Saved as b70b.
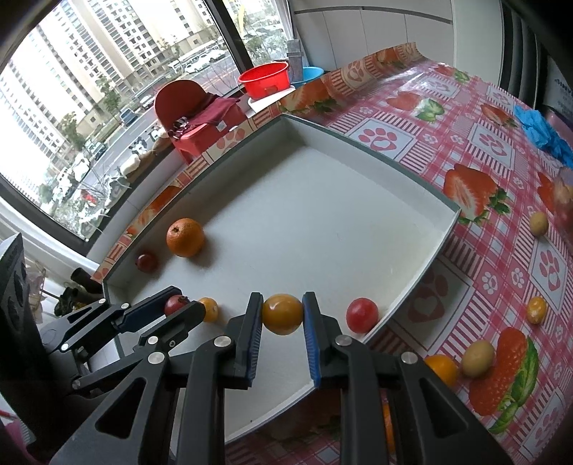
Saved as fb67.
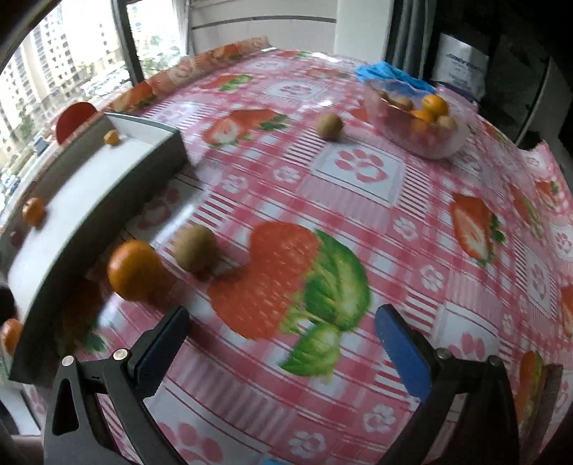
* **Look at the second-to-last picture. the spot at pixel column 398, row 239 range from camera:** 16 cm.
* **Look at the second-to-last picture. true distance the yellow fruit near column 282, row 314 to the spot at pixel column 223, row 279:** 9 cm.
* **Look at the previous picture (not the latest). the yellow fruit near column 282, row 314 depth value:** 11 cm.
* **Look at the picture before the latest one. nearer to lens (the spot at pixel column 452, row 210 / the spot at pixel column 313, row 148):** The spot at pixel column 452, row 210.
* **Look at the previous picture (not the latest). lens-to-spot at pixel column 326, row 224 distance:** 18 cm.
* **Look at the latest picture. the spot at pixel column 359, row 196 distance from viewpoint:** 16 cm.
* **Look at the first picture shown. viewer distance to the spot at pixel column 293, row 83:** 124 cm.
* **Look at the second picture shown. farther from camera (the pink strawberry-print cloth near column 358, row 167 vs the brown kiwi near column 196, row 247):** The pink strawberry-print cloth.
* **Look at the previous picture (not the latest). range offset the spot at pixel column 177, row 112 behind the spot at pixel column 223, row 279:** 77 cm.
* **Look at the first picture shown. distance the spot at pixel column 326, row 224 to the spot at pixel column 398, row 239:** 6 cm.
